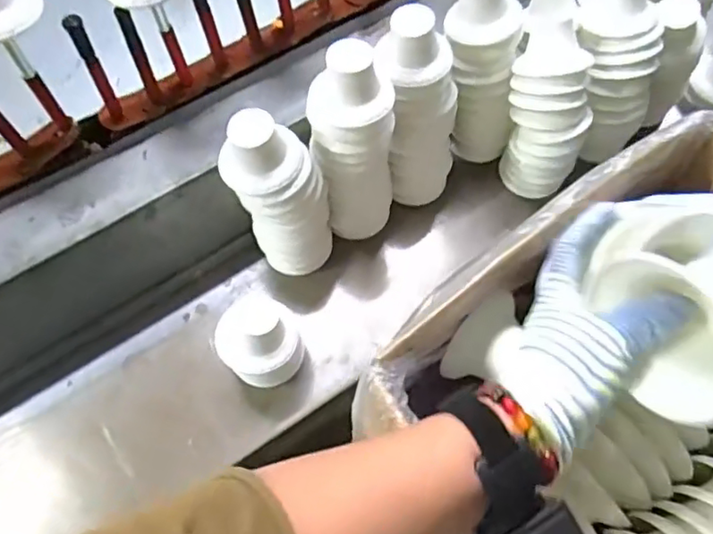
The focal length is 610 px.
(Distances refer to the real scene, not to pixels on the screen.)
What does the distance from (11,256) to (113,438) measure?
10.30 inches

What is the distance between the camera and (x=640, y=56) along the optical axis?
0.782 m

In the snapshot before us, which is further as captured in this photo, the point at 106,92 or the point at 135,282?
the point at 135,282

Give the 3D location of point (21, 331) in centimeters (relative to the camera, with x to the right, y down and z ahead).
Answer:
(-42.5, 8.1, 77.9)

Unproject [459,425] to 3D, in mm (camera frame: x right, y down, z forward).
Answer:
(58, 90, 345)

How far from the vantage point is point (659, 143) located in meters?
0.519

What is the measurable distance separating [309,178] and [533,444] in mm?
464

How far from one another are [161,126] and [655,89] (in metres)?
0.687

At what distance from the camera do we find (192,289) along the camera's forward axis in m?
0.898

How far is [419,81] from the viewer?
2.419ft

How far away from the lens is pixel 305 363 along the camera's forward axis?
835 millimetres

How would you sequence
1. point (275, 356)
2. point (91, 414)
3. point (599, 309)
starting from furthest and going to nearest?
point (91, 414) > point (275, 356) > point (599, 309)

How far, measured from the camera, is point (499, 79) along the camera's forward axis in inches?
31.00

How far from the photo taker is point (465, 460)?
1.072 feet

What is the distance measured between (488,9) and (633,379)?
54.2 cm

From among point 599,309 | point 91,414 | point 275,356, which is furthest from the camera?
point 91,414

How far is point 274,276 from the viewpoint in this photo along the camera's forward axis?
88.0cm

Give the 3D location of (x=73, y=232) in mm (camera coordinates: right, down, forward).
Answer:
(-333, -41, 723)

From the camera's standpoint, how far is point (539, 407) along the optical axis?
0.354 m

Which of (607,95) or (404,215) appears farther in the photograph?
(404,215)

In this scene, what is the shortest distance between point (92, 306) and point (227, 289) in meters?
0.178

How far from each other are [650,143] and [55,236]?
64.5 centimetres

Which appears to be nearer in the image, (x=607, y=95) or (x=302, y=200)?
(x=302, y=200)
